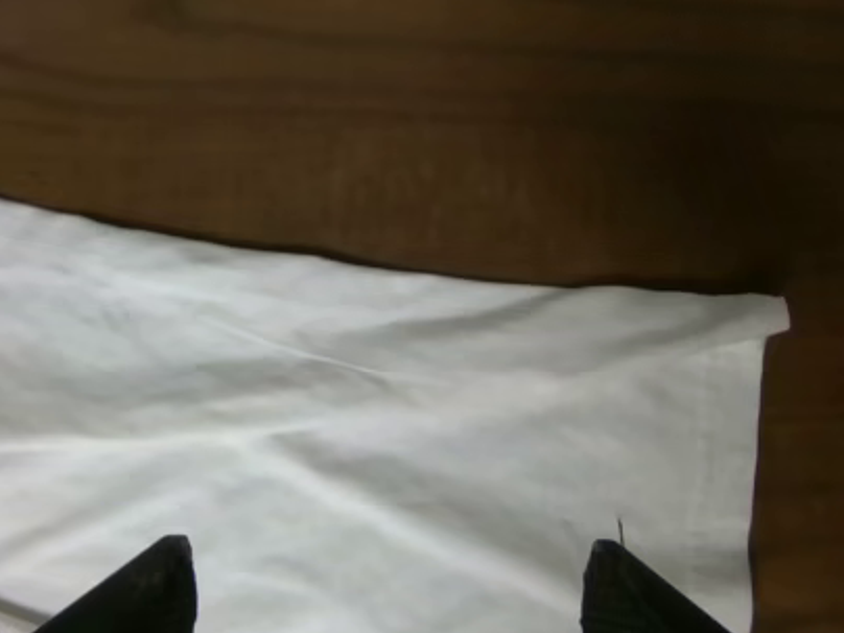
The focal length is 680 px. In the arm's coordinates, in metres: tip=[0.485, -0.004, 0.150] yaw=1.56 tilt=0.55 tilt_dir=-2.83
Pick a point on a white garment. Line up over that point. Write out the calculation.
White garment: pixel (42, 387)
Going straight down, the gripper lands at: (474, 479)
Offset right in the image: about -0.182 m
Offset up in the image: about 0.033 m
Image right, in the arm's axes = (cos(yaw), sin(yaw)) = (cos(1.56), sin(1.56)) = (0.011, 1.000)
Image up, in the arm's axes = (-sin(yaw), cos(yaw)) = (-1.000, 0.011)
Move = offset right * image right + offset up * image up = -0.182 * (0.011, 1.000) + 0.033 * (-1.000, 0.011) = (-0.035, -0.182) m
New position = tip + move = (0.485, -0.004) + (-0.035, -0.182) = (0.450, -0.186) m
Distance to move = sqrt((-0.035)^2 + (-0.182)^2) = 0.185 m
Lined up already (within 0.02 m)? 0.185 >= 0.02, so no
